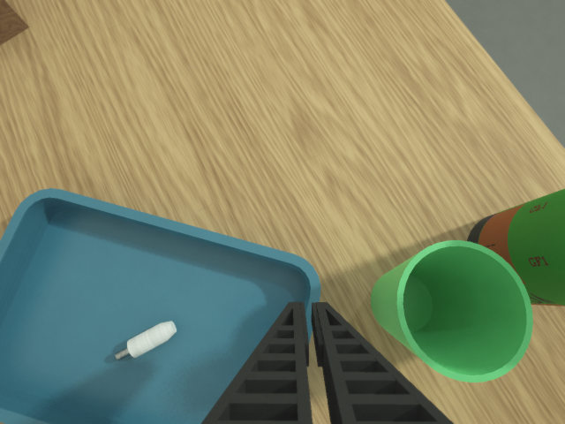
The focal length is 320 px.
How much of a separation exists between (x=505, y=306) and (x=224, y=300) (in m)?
0.167

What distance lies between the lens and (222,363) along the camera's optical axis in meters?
0.215

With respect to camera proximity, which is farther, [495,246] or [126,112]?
[126,112]

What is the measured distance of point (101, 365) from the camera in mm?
213

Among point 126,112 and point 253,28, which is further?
point 253,28

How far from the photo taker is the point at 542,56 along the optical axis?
1.321 metres

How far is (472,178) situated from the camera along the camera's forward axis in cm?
25.4

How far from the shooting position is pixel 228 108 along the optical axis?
0.868 ft

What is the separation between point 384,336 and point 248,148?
0.172 metres

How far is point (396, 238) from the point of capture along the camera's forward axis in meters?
0.241

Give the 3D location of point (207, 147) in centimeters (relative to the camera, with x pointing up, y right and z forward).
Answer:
(5.2, -6.0, 25.6)

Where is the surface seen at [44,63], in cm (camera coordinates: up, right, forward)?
(12.6, -20.2, 27.1)

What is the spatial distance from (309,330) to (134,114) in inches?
8.48

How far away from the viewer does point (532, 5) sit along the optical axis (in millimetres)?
1384

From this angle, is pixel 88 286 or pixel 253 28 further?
pixel 253 28

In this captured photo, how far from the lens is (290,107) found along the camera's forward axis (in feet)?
0.872

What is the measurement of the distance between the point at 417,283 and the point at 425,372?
0.060 metres
